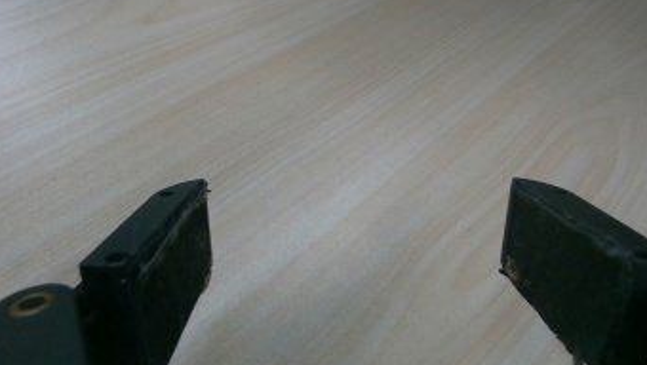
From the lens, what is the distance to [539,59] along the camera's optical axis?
0.217m

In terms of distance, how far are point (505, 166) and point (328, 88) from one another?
83 mm

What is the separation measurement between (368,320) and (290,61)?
120 mm

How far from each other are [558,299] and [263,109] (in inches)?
5.02

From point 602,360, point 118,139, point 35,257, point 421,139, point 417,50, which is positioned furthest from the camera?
point 417,50

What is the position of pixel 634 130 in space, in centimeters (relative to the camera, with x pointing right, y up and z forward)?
(15.0, 2.5, 19.7)

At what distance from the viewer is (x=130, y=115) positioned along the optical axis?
0.525 ft

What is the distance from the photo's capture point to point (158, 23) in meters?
0.192

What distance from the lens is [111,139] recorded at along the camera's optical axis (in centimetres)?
15.3

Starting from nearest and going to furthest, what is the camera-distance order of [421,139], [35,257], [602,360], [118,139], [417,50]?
1. [602,360]
2. [35,257]
3. [118,139]
4. [421,139]
5. [417,50]

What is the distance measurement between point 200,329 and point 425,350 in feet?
0.221

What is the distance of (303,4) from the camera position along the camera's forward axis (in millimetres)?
216

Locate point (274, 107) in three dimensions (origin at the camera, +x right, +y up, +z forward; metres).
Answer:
(-0.020, 0.032, 0.173)

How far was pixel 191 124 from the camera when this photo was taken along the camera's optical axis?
0.161m

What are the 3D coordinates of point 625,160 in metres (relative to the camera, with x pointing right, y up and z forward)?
(0.136, 0.010, 0.184)

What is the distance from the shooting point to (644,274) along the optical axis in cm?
6.1

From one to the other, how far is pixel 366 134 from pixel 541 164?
3.02 inches

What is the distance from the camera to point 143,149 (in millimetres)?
152

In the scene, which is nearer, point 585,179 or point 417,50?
point 585,179

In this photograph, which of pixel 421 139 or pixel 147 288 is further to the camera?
pixel 421 139

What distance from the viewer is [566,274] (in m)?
0.075

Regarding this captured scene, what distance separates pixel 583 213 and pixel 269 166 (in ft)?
0.347

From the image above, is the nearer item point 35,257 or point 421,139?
point 35,257
